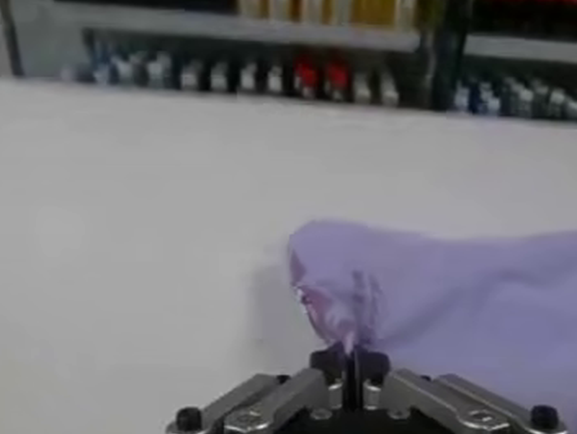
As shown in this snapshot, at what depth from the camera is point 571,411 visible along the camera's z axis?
25.0 cm

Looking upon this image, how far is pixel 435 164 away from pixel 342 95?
3.100ft

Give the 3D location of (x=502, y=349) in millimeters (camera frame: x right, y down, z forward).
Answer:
(110, 68, 270)

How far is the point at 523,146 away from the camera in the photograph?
20.03 inches

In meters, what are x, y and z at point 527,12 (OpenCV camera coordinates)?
(0.578, -0.494, 1.281)

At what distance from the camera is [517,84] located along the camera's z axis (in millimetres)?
1430

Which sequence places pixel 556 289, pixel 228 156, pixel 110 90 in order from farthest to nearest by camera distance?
1. pixel 110 90
2. pixel 228 156
3. pixel 556 289

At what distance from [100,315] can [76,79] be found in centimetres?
124.4

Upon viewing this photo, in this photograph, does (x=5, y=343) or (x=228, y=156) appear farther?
(x=228, y=156)

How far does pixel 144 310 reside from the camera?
0.291 meters

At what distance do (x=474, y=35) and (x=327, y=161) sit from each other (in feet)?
3.238

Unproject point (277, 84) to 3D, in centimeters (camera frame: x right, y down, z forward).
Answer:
(-2.7, -33.4, 137.8)

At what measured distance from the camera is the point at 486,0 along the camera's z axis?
1.263 m

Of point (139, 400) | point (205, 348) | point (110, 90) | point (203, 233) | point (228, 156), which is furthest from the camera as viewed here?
point (110, 90)

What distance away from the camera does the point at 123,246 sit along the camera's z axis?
34.0cm

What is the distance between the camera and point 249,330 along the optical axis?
0.280 meters

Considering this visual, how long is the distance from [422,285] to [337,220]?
75 mm

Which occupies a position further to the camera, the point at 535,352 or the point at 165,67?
the point at 165,67

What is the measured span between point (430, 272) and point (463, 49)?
103.7 centimetres

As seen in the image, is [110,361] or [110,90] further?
[110,90]

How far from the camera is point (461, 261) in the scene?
1.049 ft

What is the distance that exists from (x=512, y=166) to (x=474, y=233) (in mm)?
129

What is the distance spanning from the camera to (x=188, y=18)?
125.8 centimetres
